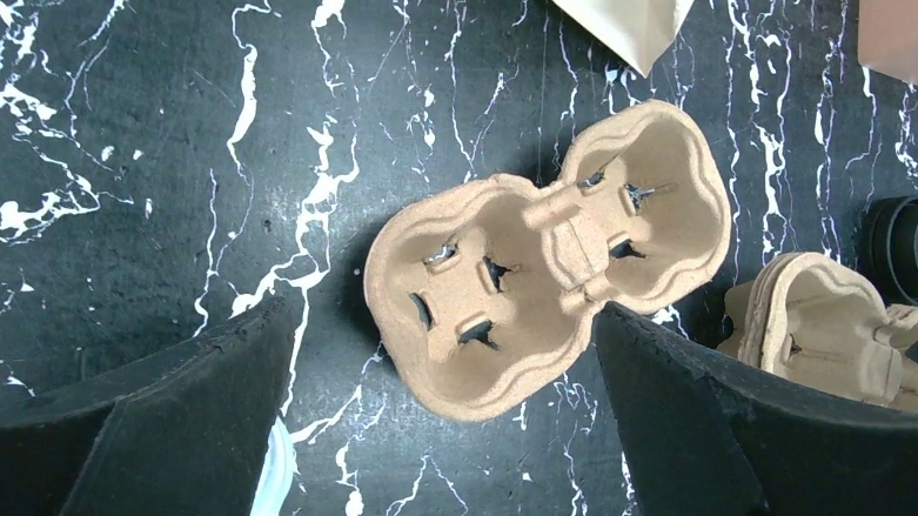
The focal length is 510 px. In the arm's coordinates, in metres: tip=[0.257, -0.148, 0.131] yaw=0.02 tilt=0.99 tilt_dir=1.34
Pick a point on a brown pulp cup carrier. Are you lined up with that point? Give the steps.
Brown pulp cup carrier: at (500, 261)
Where the gripper would land if lowered vertically: (383, 304)
Error right in the image ≈ 0.074 m
Error up in the image ≈ 0.023 m
Image right, in the arm's axes = (cos(yaw), sin(yaw)) = (cos(0.02), sin(0.02)) = (1.000, 0.020)
Image up, in the arm's axes = (-sin(yaw), cos(yaw)) = (-0.020, 1.000)
Move = error right · image right + error up · image up = 0.074 · (1.000, 0.020) + 0.023 · (-0.020, 1.000) = (0.074, 0.024) m
Goal = tip + move = (0.257, -0.148) + (0.074, 0.024) = (0.331, -0.124) m
Length of the move = √(0.074² + 0.024²) = 0.078 m
Lined up (within 0.02 m)? 0.078 ≥ 0.02, so no
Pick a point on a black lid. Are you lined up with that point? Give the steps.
Black lid: at (909, 261)
Where the gripper would land if lowered vertically: (383, 304)
Error right in the image ≈ 0.404 m
Error up in the image ≈ 0.029 m
Image right, in the arm's axes = (cos(yaw), sin(yaw)) = (cos(0.02), sin(0.02)) = (1.000, 0.020)
Image up, in the arm's axes = (-sin(yaw), cos(yaw)) = (-0.020, 1.000)
Move = error right · image right + error up · image up = 0.404 · (1.000, 0.020) + 0.029 · (-0.020, 1.000) = (0.403, 0.037) m
Goal = tip + move = (0.257, -0.148) + (0.403, 0.037) = (0.660, -0.111) m
Length of the move = √(0.403² + 0.037²) = 0.405 m
Lined up (within 0.02 m)? 0.405 ≥ 0.02, so no
